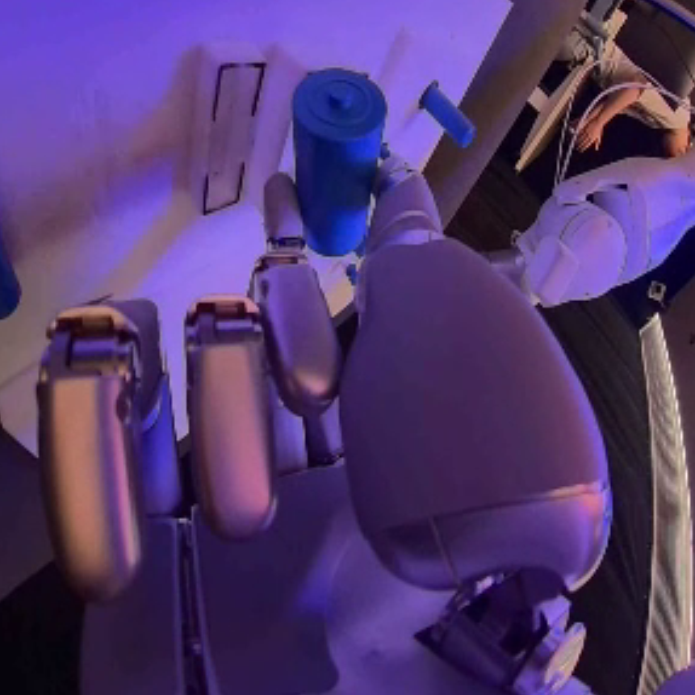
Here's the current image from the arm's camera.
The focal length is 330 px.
> What's the additional depth of the spot at pixel (633,233) compared with the spot at pixel (102,253)? Tell me briefly.
150 mm farther.
> How far does the spot at pixel (81,168) lie from the point of view of this shot? Tell me briefly.
That's 77 mm.
> Are the camera and the spot at pixel (69,231) more than 60 mm apart? Write 1 for yes and 0 for no.
1
